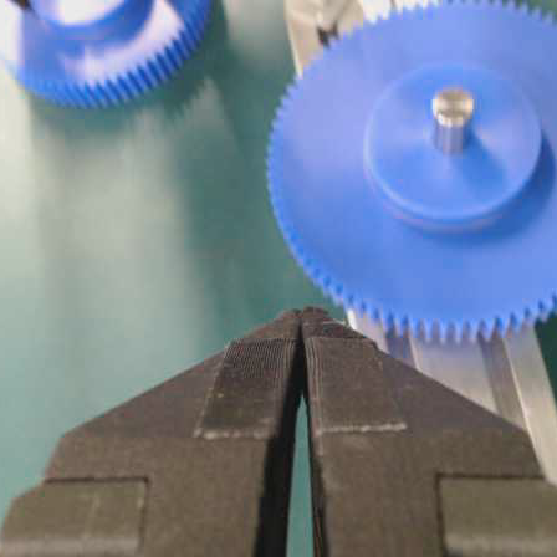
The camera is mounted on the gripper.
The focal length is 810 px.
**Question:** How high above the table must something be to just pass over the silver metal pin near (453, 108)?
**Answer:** 0.080 m

